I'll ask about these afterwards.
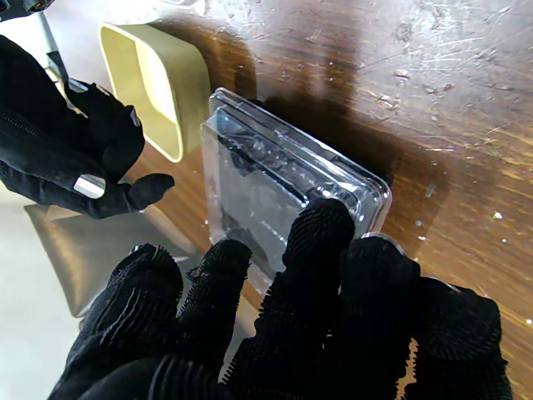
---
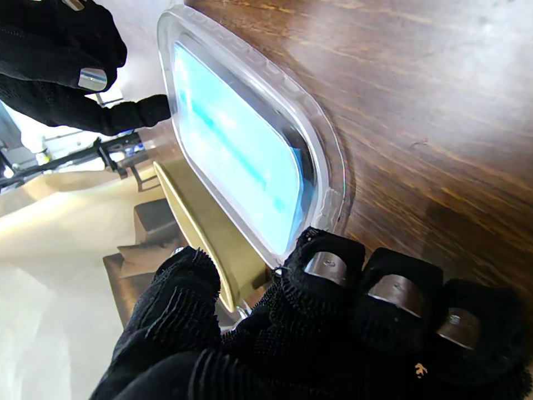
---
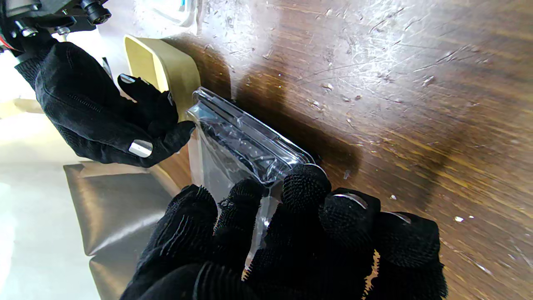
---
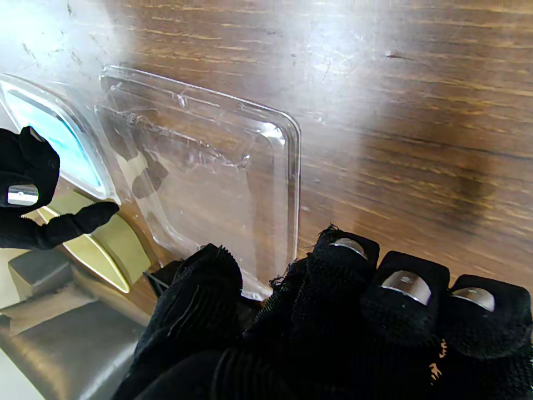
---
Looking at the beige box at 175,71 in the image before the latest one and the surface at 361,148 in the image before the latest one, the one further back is the beige box at 175,71 in the image before the latest one.
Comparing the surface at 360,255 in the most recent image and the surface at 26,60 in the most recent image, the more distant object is the surface at 26,60 in the most recent image.
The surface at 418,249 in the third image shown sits 8.5 centimeters from the camera.
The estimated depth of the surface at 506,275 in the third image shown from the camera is 10.5 centimeters.
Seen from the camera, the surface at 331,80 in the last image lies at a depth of 12.8 centimeters.
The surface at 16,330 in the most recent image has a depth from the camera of 67.8 centimeters.
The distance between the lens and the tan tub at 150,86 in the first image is 39.4 centimeters.
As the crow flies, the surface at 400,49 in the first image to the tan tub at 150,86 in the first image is 31.6 centimeters.
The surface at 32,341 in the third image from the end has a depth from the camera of 60.2 centimeters.
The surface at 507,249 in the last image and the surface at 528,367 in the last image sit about 5.5 centimeters from each other.
